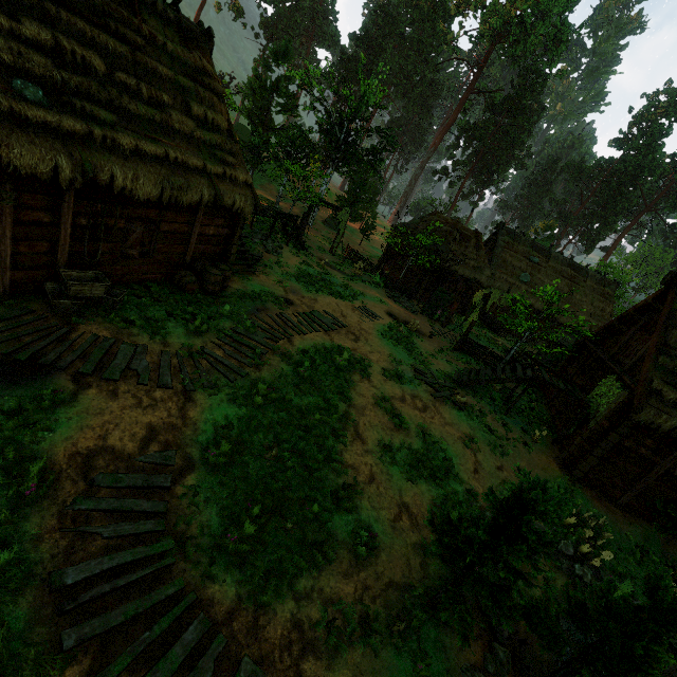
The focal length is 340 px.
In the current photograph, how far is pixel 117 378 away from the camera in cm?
732

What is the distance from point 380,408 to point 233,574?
21.3 feet

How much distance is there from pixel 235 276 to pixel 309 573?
12.1 metres

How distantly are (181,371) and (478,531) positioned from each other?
7178mm

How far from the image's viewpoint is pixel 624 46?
77062 mm

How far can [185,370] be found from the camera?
27.8 ft

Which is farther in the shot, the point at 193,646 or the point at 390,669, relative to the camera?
the point at 390,669

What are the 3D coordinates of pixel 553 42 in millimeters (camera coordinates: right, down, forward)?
(29392, -40369, 46219)

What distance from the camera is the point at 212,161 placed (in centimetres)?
1126

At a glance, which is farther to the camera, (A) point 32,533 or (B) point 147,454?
(B) point 147,454

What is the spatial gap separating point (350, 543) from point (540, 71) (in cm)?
6893

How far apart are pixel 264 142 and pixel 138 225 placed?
30.0 meters

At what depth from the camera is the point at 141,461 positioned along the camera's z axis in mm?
6387

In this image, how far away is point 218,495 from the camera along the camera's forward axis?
21.8 ft

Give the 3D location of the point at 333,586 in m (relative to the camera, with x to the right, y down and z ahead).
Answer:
(-0.09, 4.56, 6.22)

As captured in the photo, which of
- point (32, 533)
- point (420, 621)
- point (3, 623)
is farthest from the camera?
point (420, 621)

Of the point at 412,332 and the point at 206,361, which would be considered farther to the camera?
the point at 412,332

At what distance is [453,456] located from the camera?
11109 millimetres

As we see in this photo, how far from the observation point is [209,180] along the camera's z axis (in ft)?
36.3

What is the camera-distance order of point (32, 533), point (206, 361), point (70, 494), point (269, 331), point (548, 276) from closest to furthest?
point (32, 533)
point (70, 494)
point (206, 361)
point (269, 331)
point (548, 276)

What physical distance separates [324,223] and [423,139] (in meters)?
37.2

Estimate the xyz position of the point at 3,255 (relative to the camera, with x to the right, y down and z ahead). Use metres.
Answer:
(-7.45, -1.85, 7.53)

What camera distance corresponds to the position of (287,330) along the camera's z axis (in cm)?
1271
